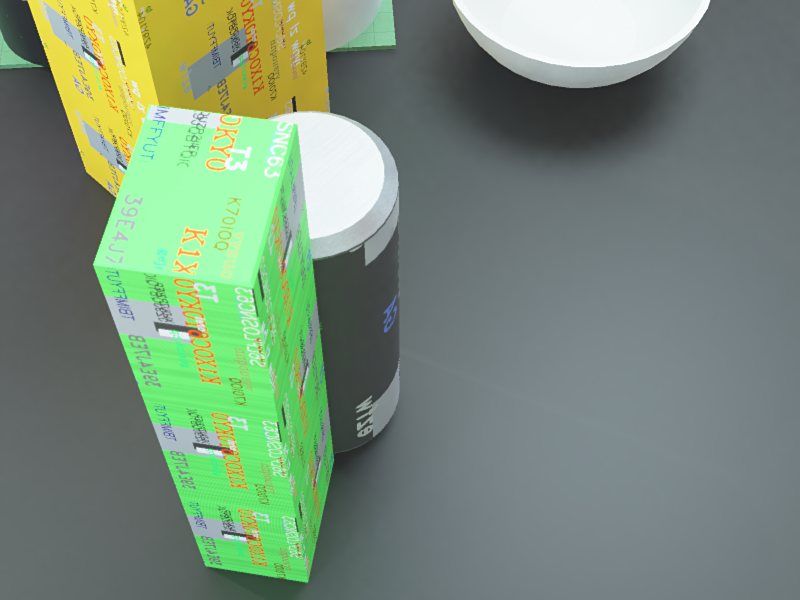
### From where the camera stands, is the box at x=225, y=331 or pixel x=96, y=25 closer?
the box at x=225, y=331

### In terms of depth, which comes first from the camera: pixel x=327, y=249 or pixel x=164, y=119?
pixel x=164, y=119

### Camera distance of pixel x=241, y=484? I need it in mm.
373 mm

